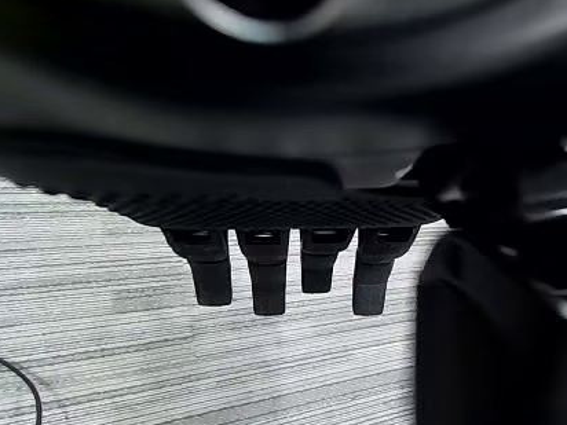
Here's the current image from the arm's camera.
- From the camera, how far is the spot at x=289, y=157, in centimeters? Roughly is fine.
- 6cm
- what is distance of the spot at x=430, y=279 to the camera
Give it in centimeters. Roughly is fine.
- 8cm
- How far does the camera sit from the spot at x=256, y=351, in centimeters? Roughly is fine.
- 57cm
